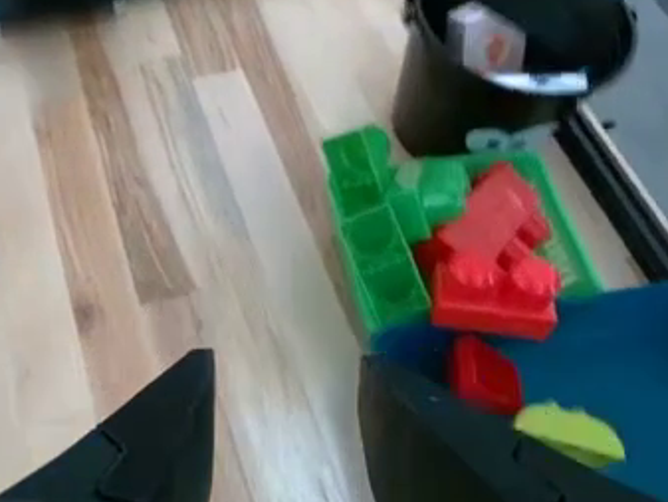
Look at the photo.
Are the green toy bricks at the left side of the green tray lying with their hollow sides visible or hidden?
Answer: Their hollow sides are visible.
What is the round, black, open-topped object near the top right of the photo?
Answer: A black bucket
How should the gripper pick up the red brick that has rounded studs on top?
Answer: It should close its jaws gently on two opposite sides of the brick and lift it straight up, avoiding the neighbouring pieces.
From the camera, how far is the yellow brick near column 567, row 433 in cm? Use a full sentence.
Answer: The yellow brick near column 567, row 433 appears at a camera distance of 39.8 centimetres.
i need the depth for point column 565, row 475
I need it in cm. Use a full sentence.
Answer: The camera's distance to point column 565, row 475 comes out to 6.8 centimetres.
